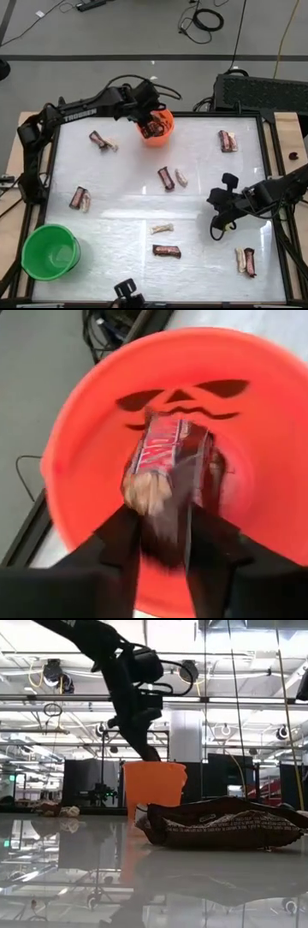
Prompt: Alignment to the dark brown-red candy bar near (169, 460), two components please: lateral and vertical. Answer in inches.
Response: 0.1 inches right; 1.0 inches up

